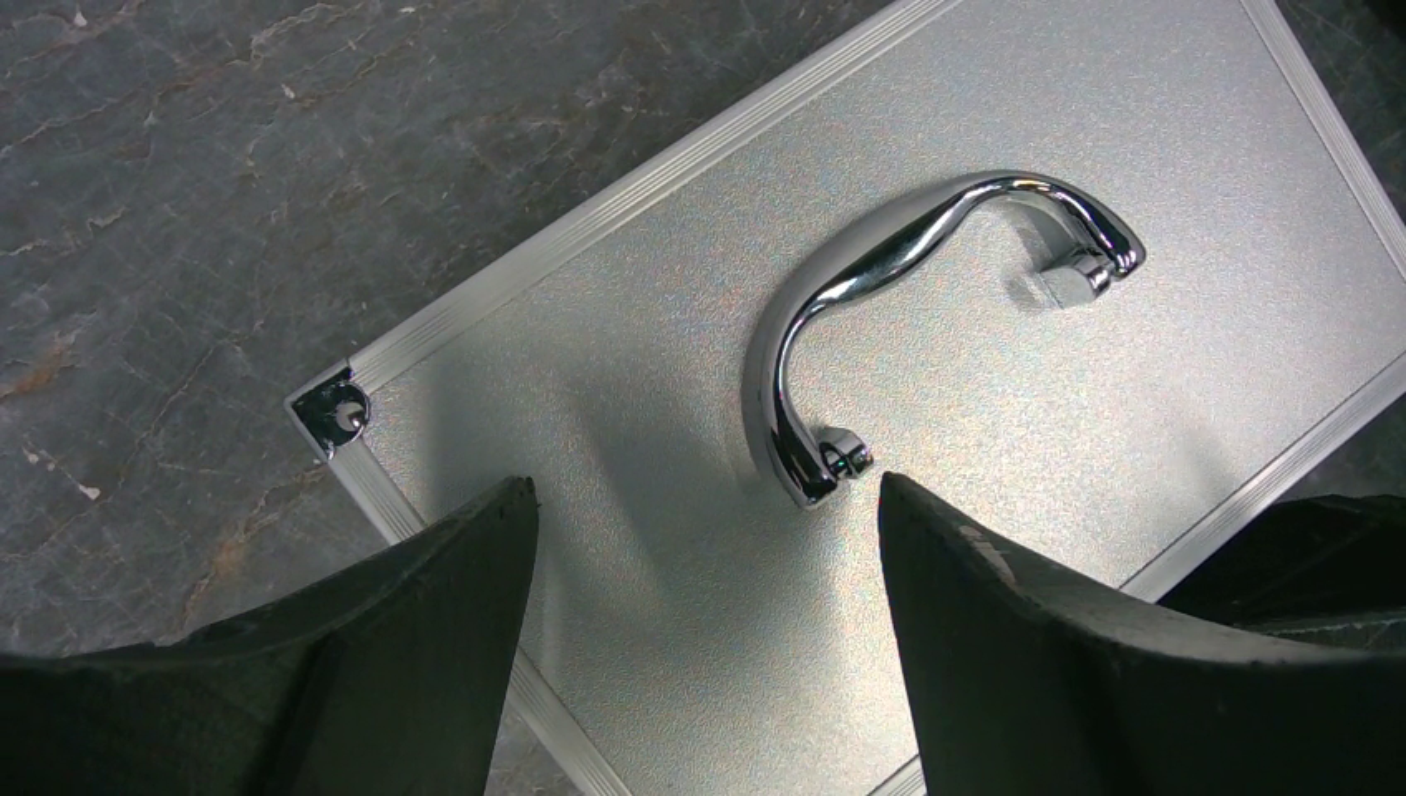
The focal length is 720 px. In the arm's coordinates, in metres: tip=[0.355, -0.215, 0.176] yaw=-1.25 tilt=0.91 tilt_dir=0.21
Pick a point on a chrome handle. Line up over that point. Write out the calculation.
Chrome handle: pixel (828, 456)
Going straight down, the gripper lands at: (700, 486)
Offset right in the picture ~ 0.028 m
Offset up in the picture ~ 0.007 m
Picture right, in the arm's axes = (cos(yaw), sin(yaw)) = (cos(-1.25), sin(-1.25)) = (0.315, -0.949)
Picture up, in the arm's axes = (-sin(yaw), cos(yaw)) = (0.949, 0.315)
Move = offset right * picture right + offset up * picture up = 0.028 * (0.315, -0.949) + 0.007 * (0.949, 0.315) = (0.015, -0.024) m
Goal = tip + move = (0.355, -0.215) + (0.015, -0.024) = (0.370, -0.239) m
Length of the move = sqrt(0.015**2 + (-0.024)**2) = 0.028 m
Lined up before moving (within 0.02 m)? 0.028 >= 0.02, so no
